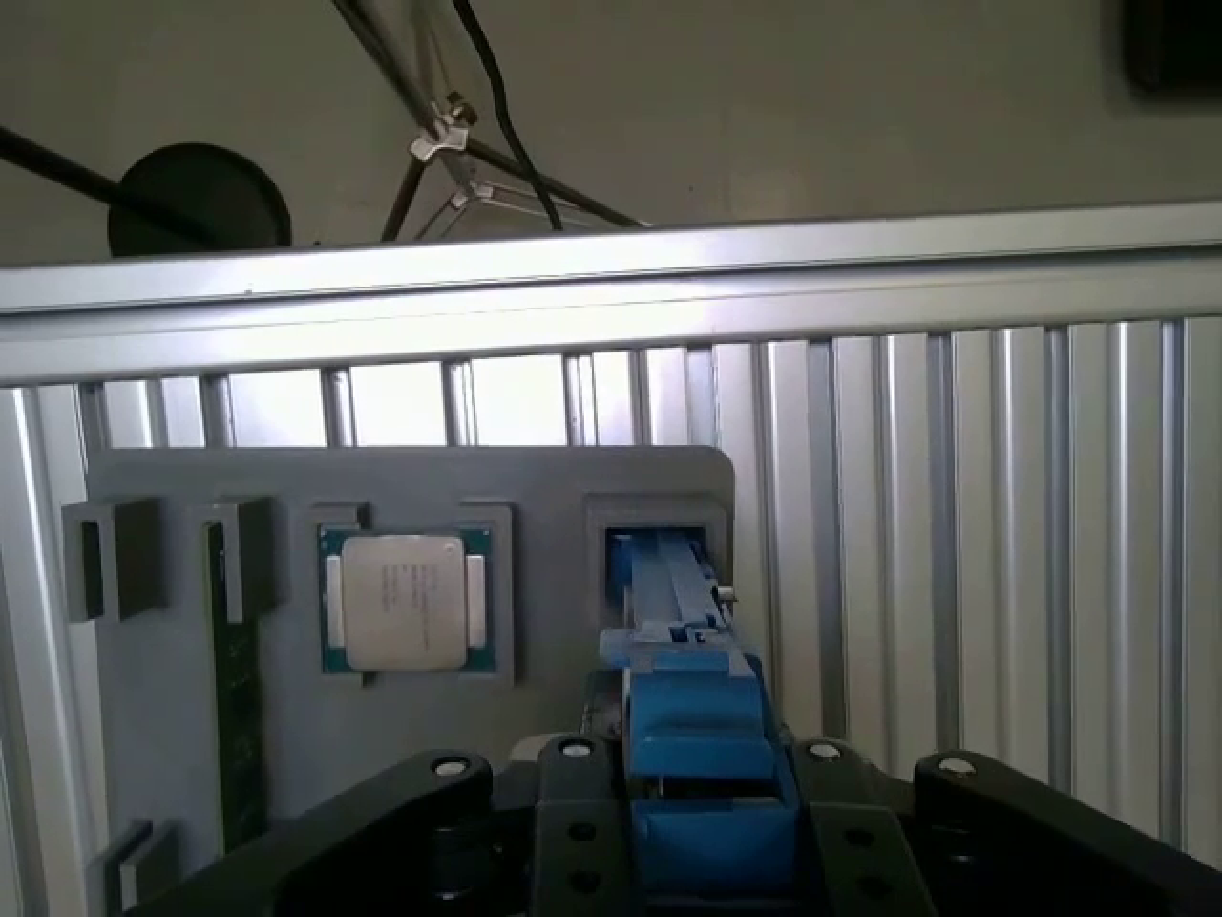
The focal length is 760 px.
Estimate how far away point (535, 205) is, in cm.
95.7
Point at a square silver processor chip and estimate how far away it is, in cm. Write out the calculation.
Location: (405, 581)
Edge pixels: (404, 535), (404, 669)
Span in the image = 669 - 535 = 134 px
Real span ≈ 4.1 cm
Depth = focal length * real span / span in the image = 760 * 4.1 / 134 = 23.3 cm
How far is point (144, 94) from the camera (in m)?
1.009
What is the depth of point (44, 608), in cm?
24.6
